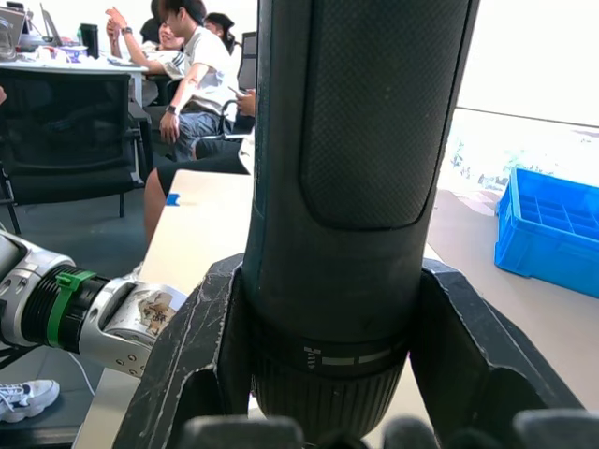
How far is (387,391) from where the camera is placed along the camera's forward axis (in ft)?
0.268

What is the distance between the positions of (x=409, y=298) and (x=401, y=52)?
4.5cm

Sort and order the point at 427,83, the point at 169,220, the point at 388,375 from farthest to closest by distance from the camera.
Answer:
the point at 169,220 > the point at 388,375 > the point at 427,83

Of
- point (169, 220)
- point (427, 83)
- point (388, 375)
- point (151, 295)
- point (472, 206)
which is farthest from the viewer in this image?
point (472, 206)

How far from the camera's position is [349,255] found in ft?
0.208

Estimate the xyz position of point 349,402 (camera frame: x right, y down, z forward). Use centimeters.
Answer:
(1.1, 3.8, 7.7)

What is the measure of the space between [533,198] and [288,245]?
2.410 ft

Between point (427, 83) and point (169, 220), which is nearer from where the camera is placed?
point (427, 83)

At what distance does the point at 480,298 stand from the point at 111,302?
0.792 ft

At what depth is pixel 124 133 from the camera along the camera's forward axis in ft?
4.064

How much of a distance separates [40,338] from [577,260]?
0.569 m

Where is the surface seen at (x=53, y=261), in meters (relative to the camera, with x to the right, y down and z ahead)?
(-0.170, 0.028, 0.253)

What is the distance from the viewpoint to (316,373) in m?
0.073

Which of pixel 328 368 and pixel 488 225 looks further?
pixel 488 225

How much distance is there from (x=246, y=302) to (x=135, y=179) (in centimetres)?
136.1

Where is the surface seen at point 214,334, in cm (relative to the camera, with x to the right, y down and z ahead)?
(-1.4, 1.9, 6.1)

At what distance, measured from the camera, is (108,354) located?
0.770ft

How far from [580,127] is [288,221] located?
97.4 cm

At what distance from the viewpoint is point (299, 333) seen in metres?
0.070

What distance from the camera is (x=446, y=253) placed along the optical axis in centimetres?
53.8

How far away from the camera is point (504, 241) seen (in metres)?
0.508

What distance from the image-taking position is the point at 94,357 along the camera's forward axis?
24.1 cm

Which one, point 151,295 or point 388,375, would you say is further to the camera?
point 151,295
